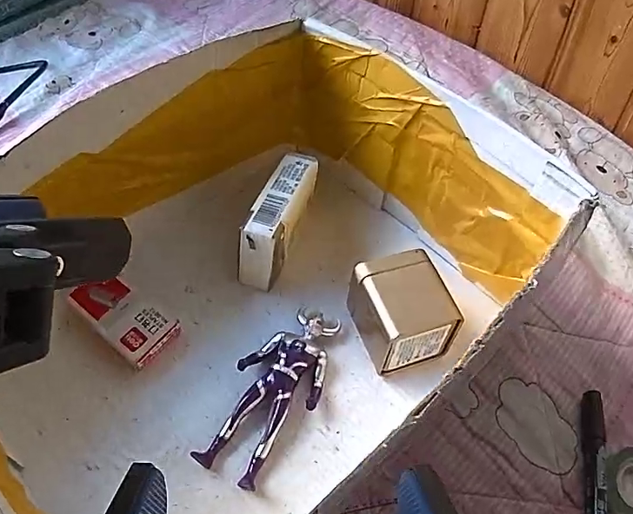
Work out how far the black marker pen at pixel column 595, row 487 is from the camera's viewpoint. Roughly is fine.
10 in.
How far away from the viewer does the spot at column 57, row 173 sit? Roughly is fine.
11 in.
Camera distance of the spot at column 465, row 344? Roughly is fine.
13 in.
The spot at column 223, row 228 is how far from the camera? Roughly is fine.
14 in.
